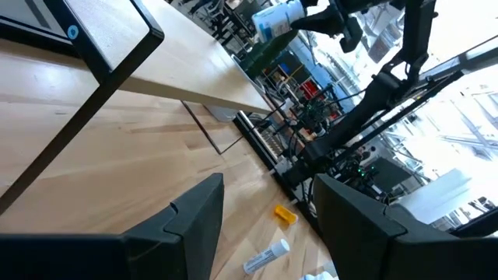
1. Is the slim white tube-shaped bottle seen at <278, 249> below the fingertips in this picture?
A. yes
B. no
A. yes
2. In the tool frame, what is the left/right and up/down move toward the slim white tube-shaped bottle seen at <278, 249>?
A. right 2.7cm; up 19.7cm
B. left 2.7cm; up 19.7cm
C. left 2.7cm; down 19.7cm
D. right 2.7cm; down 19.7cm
D. right 2.7cm; down 19.7cm
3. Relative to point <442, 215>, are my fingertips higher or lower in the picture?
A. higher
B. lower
A. higher
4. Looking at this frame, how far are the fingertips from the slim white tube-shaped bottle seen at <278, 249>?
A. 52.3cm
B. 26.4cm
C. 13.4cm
B. 26.4cm
